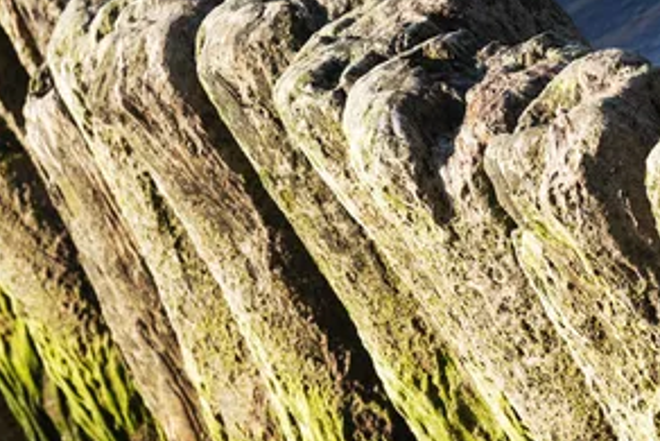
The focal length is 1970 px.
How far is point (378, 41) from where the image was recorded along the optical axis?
4.08m

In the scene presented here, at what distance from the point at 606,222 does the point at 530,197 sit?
16 cm

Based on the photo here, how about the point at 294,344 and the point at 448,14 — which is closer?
the point at 448,14

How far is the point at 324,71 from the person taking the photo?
4013 mm

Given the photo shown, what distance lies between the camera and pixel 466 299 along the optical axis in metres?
3.99

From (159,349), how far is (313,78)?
74.1 inches

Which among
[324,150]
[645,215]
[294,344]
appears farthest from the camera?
[294,344]

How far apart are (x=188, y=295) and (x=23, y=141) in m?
1.15

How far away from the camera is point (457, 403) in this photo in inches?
178

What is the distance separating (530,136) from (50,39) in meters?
2.39

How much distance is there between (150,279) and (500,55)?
1.97 m

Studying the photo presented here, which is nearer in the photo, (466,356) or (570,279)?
(570,279)

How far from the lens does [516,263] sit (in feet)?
12.4

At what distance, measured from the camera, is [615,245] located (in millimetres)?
3421

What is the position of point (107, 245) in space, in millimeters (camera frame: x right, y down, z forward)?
(-635, 70, 5664)

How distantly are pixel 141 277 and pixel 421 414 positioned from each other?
4.32 feet

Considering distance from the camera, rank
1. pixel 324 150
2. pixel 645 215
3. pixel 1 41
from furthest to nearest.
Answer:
1. pixel 1 41
2. pixel 324 150
3. pixel 645 215

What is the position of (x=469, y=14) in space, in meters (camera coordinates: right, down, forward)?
(0.29, -0.43, 4.12)

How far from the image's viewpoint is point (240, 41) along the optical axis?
14.2 feet

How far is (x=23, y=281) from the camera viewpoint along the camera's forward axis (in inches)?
248

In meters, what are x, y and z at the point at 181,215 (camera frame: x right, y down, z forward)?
(-0.37, -0.01, 4.92)

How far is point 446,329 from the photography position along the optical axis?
4.21m
